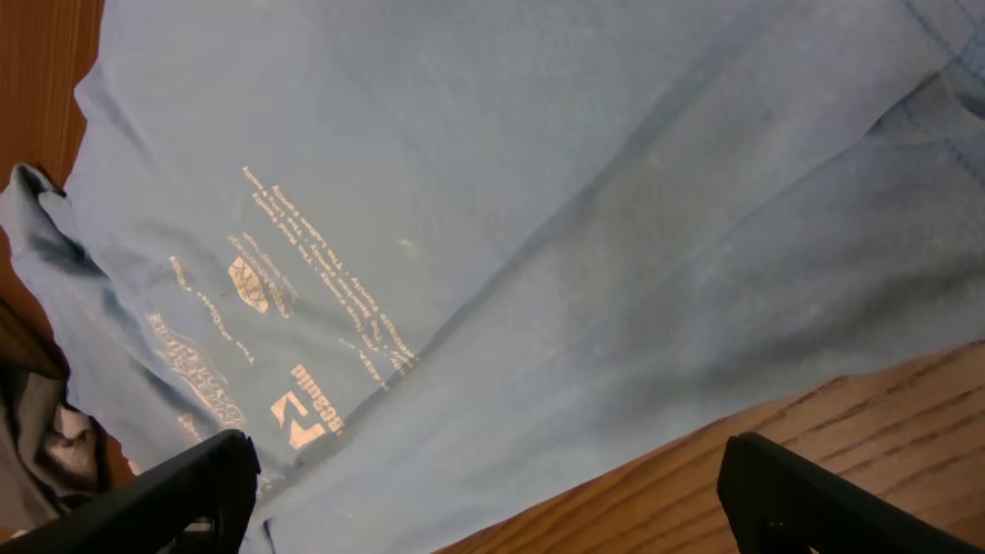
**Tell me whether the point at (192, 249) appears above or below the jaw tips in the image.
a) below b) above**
b

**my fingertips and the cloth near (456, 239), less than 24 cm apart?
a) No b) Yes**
b

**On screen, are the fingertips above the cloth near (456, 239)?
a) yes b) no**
b

